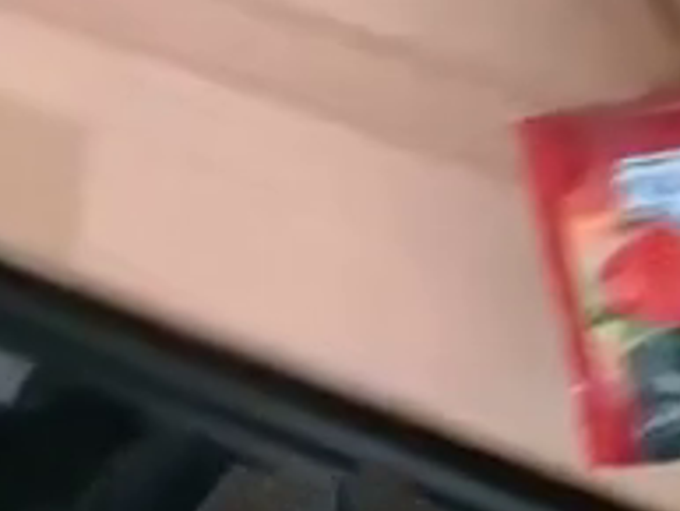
The surface at x=153, y=156 is how far from the camera? Measure in cm. Round it.
about 30 centimetres

Depth to the surface at x=142, y=185, please. Measure in cm. Round it.
about 31 centimetres

Give the 3D distance separating the surface at x=142, y=185 and the surface at x=153, y=156. Measure in cm. Round it.
about 1 centimetre

Work out how far the surface at x=413, y=177 is from the camera's viewpoint. Measure in cm. Round it.
about 29 centimetres

Estimate how far the surface at x=413, y=177 lies from the surface at x=473, y=61 in the physical scene. Measure in cm. Round it.
about 3 centimetres

Tell me the distance from the viewpoint to the surface at x=463, y=93. Measure in cm. Round it.
about 28 centimetres

